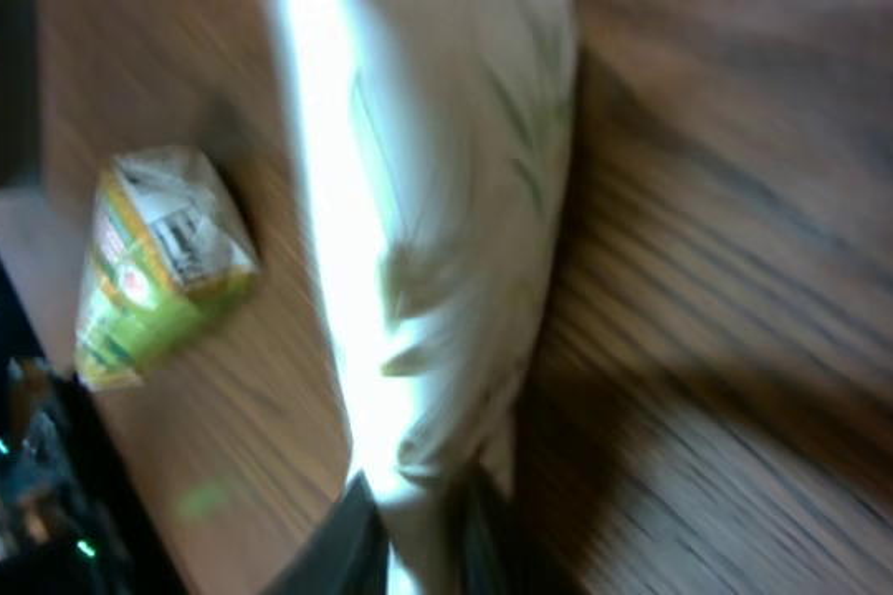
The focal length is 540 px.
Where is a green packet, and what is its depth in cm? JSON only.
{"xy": [171, 258], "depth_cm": 17.5}
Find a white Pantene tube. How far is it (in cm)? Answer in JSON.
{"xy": [432, 81], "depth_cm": 8.6}
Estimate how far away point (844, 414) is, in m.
0.09
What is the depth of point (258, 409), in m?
0.22
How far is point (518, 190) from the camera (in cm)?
9.5
